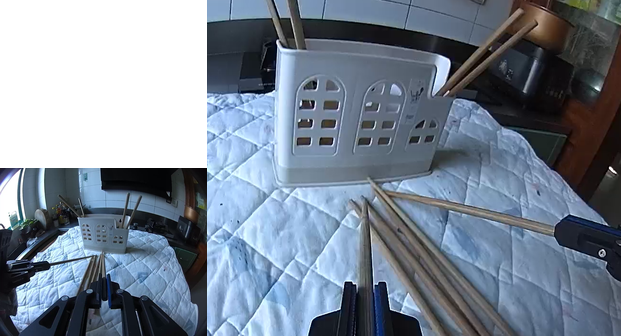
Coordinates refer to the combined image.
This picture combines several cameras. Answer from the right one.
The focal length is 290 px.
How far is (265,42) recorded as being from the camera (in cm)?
72.4

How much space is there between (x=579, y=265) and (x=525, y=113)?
722 mm

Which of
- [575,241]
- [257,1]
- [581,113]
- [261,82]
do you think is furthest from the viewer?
[581,113]

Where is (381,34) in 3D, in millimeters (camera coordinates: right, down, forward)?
(-104, -513, 1036)

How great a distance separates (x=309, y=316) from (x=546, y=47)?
1.073 metres

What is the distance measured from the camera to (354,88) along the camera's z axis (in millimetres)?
254

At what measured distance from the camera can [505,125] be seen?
2.803ft

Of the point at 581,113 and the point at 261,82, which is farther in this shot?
the point at 581,113

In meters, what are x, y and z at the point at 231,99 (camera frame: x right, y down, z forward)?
(-0.307, -0.133, 0.433)

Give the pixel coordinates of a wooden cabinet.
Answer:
(592, 3)

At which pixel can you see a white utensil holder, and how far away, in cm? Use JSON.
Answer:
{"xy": [358, 132], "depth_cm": 28.4}

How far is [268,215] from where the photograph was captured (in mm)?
242

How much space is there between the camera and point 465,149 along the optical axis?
0.468 m

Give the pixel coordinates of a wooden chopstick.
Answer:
(365,242)

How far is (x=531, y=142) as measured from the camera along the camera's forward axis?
0.955 m

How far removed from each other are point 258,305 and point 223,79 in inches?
24.65

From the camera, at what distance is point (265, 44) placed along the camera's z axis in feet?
2.347

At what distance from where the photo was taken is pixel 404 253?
247 mm

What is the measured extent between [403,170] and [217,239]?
8.55 inches

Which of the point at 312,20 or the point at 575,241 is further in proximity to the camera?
the point at 312,20
